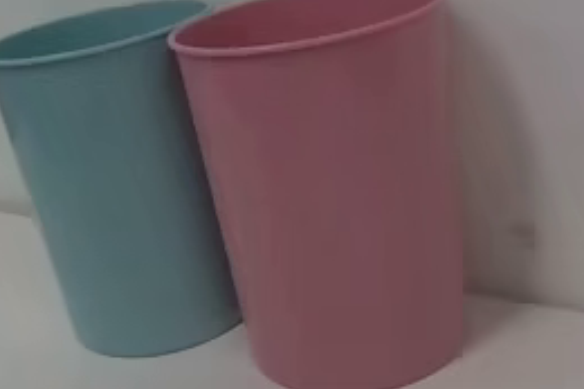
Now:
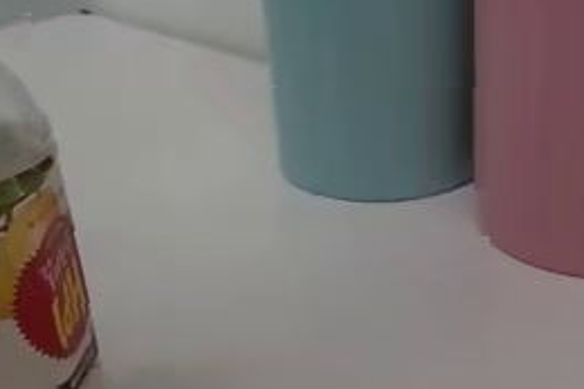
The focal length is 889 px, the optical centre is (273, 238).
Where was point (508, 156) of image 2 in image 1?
[260, 303]
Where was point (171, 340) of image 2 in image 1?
out of view
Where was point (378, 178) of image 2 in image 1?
[160, 332]
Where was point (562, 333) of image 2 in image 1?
out of view
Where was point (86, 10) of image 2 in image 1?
out of view
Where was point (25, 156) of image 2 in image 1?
out of view
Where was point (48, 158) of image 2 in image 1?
out of view
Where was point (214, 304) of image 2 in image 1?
out of view
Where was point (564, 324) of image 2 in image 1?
out of view
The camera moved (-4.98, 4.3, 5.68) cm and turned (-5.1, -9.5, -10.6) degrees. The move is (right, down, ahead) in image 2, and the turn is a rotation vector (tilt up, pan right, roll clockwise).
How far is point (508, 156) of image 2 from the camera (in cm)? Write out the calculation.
In image 1: (260, 303)
Lens distortion: small
With the camera's turn undone = (260, 303) rotated by (5.1, 9.5, 10.6) degrees = (403, 234)
Disparity in x = 403 - 508 = -105 px
Pixels from centre = 403 - 273 = 130 px
Depth = (focal length * move right - pixels from centre * move ahead) / disparity = (889 * (-4.98) - 130 * 5.68) / (-105) = (-4427.22 - 738.4) / (-105) = -5165.62 / (-105) = 49.2 cm
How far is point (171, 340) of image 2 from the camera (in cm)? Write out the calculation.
In image 1: out of view, so can't triangulate
Depth ~ 46.2 cm
